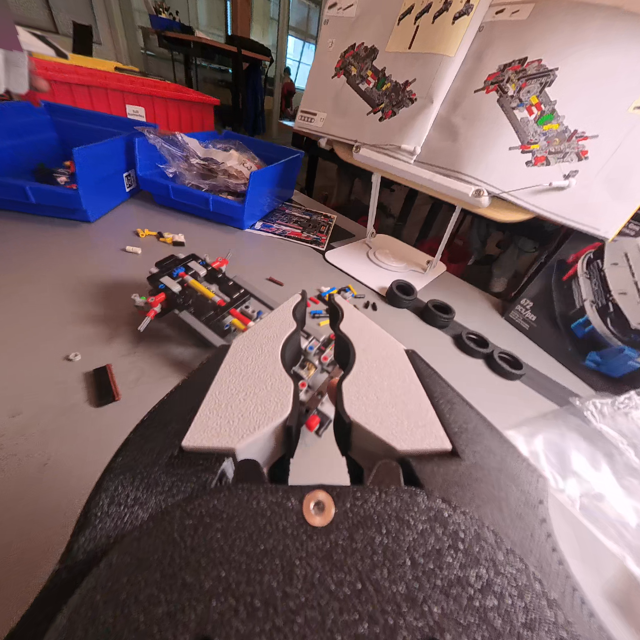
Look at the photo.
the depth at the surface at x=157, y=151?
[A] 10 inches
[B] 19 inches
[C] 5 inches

B

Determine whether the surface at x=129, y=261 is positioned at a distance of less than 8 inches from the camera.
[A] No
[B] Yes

A

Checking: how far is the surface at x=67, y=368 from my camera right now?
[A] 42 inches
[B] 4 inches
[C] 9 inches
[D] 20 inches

C

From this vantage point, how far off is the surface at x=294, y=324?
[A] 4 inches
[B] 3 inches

A

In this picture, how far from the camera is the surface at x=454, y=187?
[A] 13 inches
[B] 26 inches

A

